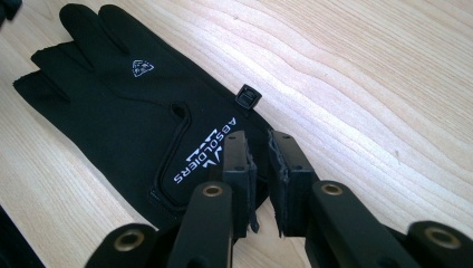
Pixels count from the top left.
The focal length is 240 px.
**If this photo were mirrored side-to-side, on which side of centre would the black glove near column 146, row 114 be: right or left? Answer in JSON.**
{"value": "right"}

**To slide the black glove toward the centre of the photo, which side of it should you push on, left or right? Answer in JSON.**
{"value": "left"}

